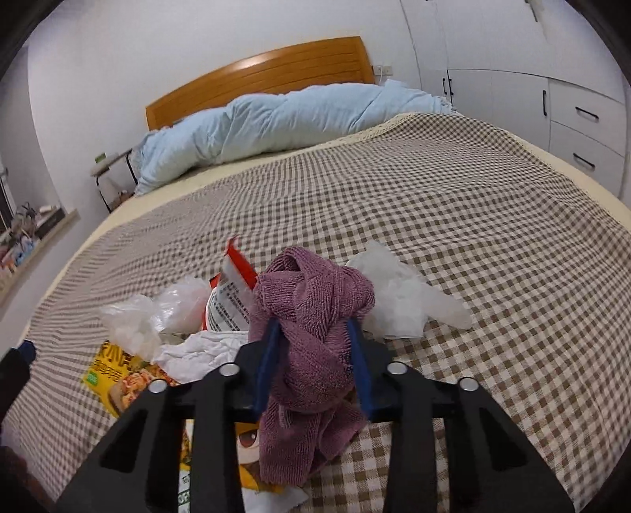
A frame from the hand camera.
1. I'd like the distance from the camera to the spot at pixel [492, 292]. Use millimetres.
around 165 mm
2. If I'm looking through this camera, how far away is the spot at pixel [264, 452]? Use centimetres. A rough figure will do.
around 10 cm
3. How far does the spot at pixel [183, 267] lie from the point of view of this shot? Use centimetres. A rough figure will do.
around 31 cm
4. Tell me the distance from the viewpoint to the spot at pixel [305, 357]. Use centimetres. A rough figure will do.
around 10 cm
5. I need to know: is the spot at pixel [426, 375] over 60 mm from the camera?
yes
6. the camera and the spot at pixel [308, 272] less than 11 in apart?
yes
